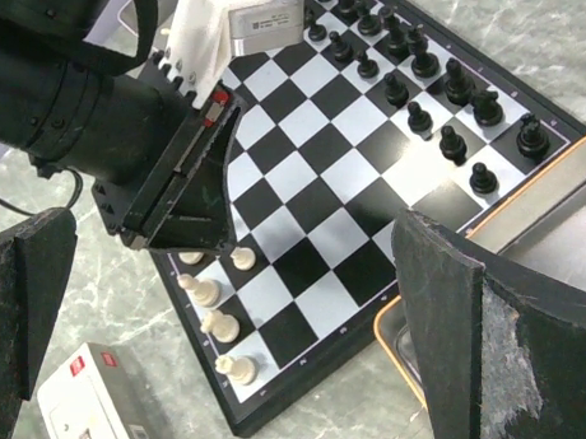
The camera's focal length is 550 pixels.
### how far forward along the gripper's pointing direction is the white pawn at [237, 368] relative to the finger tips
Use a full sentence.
Measured along the approach axis, the fingertips are short of the white pawn at [237, 368] by 1.5in.

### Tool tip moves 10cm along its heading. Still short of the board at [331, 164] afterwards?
yes

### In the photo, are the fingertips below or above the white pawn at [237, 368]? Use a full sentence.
In the photo, the fingertips are above the white pawn at [237, 368].

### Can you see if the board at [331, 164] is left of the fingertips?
no

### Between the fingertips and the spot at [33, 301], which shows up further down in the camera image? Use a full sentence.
In the camera image, the spot at [33, 301] appears further down.

